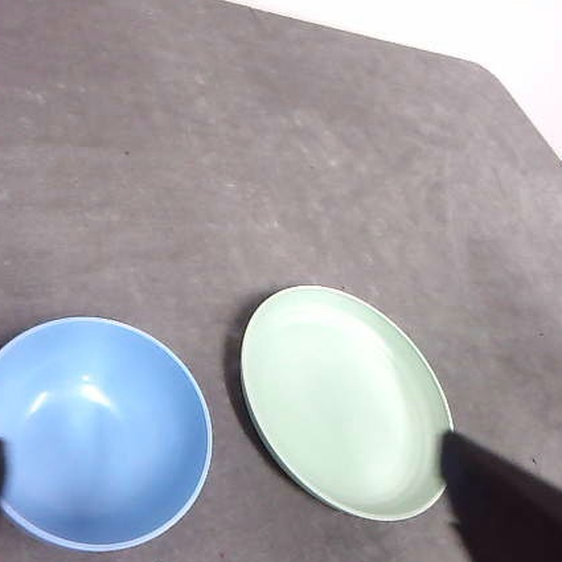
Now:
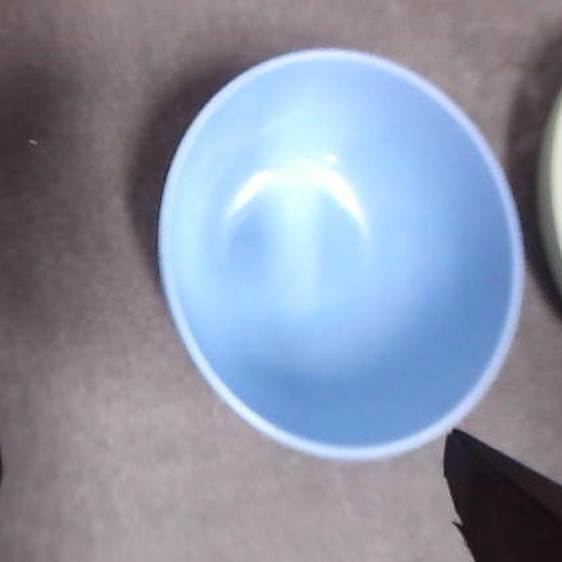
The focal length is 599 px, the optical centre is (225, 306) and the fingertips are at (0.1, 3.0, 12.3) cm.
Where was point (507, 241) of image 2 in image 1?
[204, 422]
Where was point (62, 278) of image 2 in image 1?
out of view
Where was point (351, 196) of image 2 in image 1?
[109, 402]
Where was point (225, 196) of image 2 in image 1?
[22, 408]
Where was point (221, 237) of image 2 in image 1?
[21, 432]
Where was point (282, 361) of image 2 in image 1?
[70, 506]
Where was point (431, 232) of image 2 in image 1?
[163, 418]
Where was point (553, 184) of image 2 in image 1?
[246, 389]
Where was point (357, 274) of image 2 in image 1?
[119, 450]
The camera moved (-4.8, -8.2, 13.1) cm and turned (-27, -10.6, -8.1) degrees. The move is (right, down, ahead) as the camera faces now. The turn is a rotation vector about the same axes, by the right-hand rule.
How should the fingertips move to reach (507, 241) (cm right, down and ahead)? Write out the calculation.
In image 1: (204, 422)
Lens distortion: small
Without the rotation = (204, 422) rotated by (27, 10.6, 8.1) degrees = (322, 138)
Shift in x = 322 - 507 = -185 px
Pixels from centre = 322 - 225 = 97 px
Depth = (focal length * move right - pixels from centre * move ahead) / shift = (599 * (-4.8) - 97 * 13.1) / (-185) = (-2875.2 - 1270.7) / (-185) = -4145.9 / (-185) = 22.4 cm
Right of the camera = (x - centre x) * depth / focal length = (507 - 225) * 22.4 / 599 = 10.5 cm
Down from the camera = (y - centre y) * depth / focal length = (241 - 306) * 22.4 / 599 = -2.4 cm
Offset = (right, down, depth) - fingertips = (10.5, -2.4, 22.4) - (0.1, 3.0, 12.3) = (10.4, -5.4, 10.1) cm
Between the fingers? no
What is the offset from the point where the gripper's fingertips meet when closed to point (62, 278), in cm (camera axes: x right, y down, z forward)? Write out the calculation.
In image 1: out of view, so can't triangulate
Depth ~ 22.5 cm
Right of the camera = (x - centre x) * depth / focal length = (62 - 225) * 22.5 / 599 = -6.1 cm
Down from the camera = (y - centre y) * depth / focal length = (278 - 306) * 22.5 / 599 = -1.1 cm
Offset = (right, down, depth) - fingertips = (-6.1, -1.1, 22.5) - (0.1, 3.0, 12.3) = (-6.2, -4.1, 10.2) cm
Between the fingers? no
